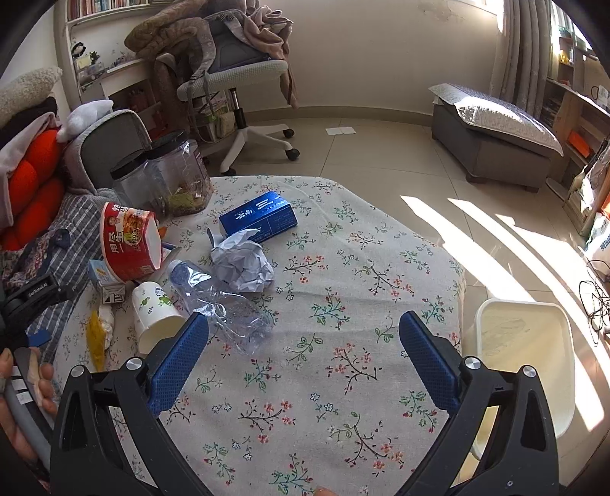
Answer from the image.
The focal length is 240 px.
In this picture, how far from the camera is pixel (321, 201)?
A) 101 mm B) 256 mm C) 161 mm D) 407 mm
D) 407 mm
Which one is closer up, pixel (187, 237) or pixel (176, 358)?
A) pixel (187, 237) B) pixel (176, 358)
B) pixel (176, 358)
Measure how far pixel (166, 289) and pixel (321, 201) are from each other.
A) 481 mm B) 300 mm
B) 300 mm
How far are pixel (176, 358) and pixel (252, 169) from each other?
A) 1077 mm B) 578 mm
A) 1077 mm
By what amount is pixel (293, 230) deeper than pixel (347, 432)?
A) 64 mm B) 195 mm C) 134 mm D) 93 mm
B) 195 mm
